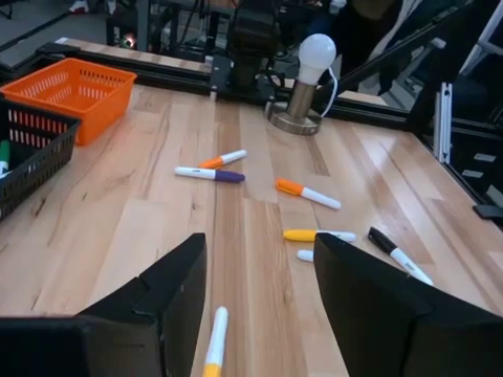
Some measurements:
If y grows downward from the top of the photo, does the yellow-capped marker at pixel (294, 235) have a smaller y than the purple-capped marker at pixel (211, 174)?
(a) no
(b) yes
(a)

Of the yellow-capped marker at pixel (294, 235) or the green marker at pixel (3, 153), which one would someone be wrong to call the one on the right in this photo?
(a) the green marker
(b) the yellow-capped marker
(a)

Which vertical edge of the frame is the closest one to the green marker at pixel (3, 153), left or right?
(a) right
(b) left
(b)

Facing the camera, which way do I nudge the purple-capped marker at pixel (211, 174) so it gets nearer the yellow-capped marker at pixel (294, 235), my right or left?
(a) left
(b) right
(a)

